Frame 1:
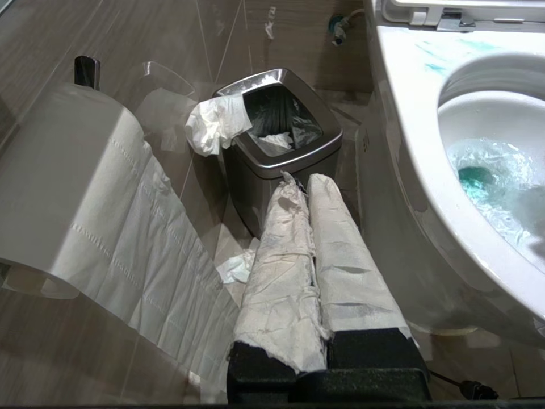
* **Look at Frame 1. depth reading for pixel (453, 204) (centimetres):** 39.6
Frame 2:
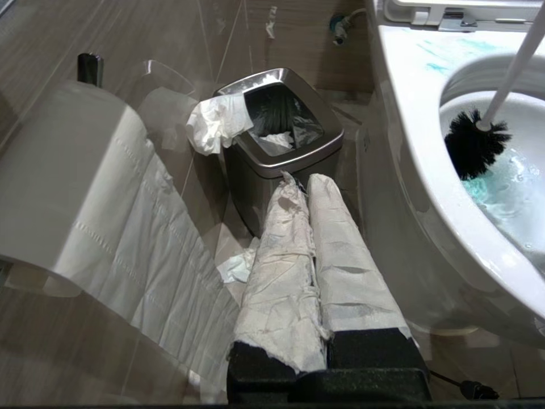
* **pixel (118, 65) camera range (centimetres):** 35.0
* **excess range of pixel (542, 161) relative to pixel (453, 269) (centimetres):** 18.9
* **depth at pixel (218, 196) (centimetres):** 81.8
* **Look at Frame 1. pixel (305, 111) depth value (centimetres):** 67.2
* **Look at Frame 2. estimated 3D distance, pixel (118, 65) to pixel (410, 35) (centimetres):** 43.4
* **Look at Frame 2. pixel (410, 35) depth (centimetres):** 55.6
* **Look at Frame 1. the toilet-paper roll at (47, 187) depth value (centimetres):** 17.3
